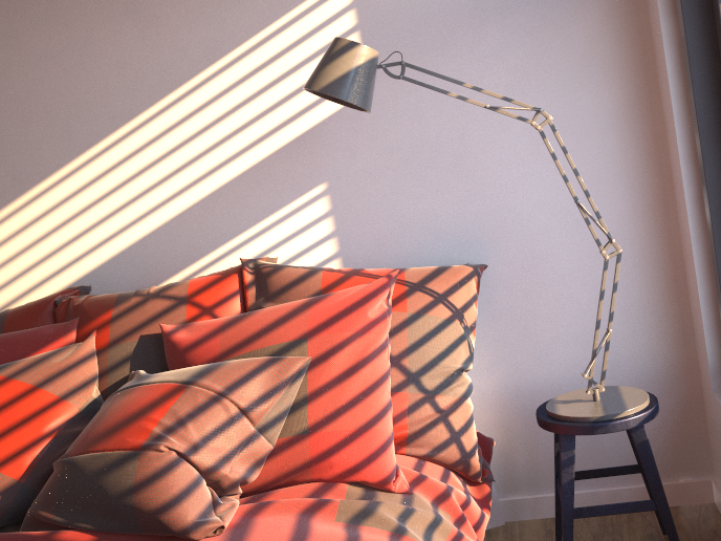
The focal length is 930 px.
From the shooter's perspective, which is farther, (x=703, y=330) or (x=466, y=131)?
(x=466, y=131)

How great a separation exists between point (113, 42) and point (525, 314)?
65.1 inches

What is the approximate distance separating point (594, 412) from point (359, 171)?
1.08m

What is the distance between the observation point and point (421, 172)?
3020 millimetres

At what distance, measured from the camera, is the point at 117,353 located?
112 inches

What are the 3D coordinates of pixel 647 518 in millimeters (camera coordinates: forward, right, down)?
(2981, 907, 785)

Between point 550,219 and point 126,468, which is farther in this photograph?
point 550,219

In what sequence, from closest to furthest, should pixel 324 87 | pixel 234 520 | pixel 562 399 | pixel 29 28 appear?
pixel 234 520 < pixel 324 87 < pixel 562 399 < pixel 29 28

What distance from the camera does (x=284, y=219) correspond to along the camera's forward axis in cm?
312

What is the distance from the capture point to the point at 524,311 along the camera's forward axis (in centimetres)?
303

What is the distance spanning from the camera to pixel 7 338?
9.42 ft

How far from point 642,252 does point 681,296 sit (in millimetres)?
182

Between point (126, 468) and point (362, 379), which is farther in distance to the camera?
point (362, 379)

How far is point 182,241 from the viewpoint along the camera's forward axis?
10.5ft

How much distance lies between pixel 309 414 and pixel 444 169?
1.02 m

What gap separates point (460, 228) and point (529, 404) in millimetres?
624

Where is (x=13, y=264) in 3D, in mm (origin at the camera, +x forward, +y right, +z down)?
(3310, -1257, -21)

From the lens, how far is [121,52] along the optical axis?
3124mm

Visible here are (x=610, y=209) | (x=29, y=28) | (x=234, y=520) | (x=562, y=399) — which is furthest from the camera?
(x=29, y=28)

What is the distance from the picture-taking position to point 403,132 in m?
3.01

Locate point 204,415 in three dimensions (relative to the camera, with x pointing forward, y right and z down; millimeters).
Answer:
(2255, -381, 355)

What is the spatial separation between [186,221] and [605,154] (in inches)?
55.1

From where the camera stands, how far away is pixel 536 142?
295 centimetres
